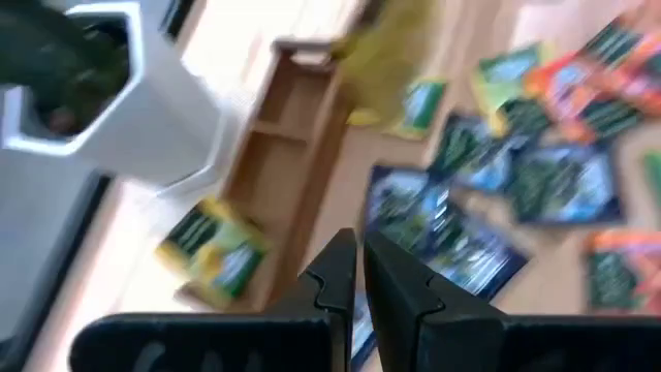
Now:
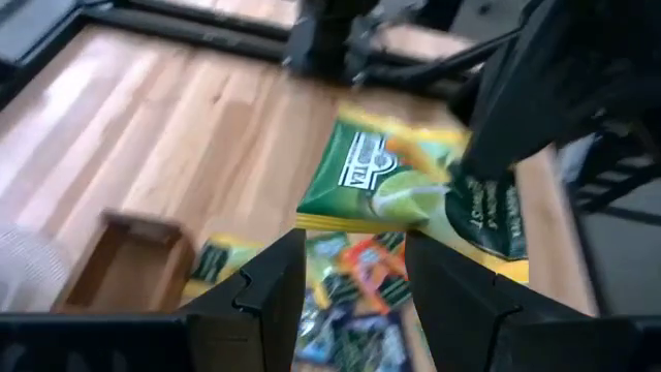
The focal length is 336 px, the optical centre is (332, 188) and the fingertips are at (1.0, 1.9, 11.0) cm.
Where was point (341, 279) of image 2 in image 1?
[525, 105]
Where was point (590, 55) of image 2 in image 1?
out of view
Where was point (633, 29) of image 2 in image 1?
out of view
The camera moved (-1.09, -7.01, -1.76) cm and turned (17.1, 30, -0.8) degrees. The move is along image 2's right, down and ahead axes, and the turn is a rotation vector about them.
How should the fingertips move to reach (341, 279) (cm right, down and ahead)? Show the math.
In image 1: (525, 105)
Lens distortion: small
Without the rotation = (525, 105) rotated by (-17.1, -30, 0.8) degrees = (329, 214)
Parallax in y = 214 - 279 = -65 px
Pixels from centre = 214 - 188 = 26 px
Depth = (focal length * move down - pixels from centre * move ahead) / parallax = (336 * (-7.01) - 26 * (-1.76)) / (-65) = (-2355.36 - (-45.76)) / (-65) = -2309.6 / (-65) = 35.5 cm
Right of the camera = (x - centre x) * depth / focal length = (341 - 332) * 35.5 / 336 = 1.0 cm
Down from the camera = (y - centre y) * depth / focal length = (279 - 188) * 35.5 / 336 = 9.6 cm
Offset = (right, down, depth) - fingertips = (1.0, 9.6, 35.5) - (1.0, 1.9, 11.0) = (0.0, 7.7, 24.5) cm
Between the fingers? no
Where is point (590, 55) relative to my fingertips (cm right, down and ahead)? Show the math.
In image 1: out of view, so can't triangulate
Depth by eye: about 12.8 cm
Right of the camera: about 10.0 cm
Down from the camera: about -5.2 cm
Offset = (right, down, depth) - fingertips = (10.0, -5.2, 12.8) - (1.0, 1.9, 11.0) = (9.0, -7.1, 1.8) cm
Between the fingers? no
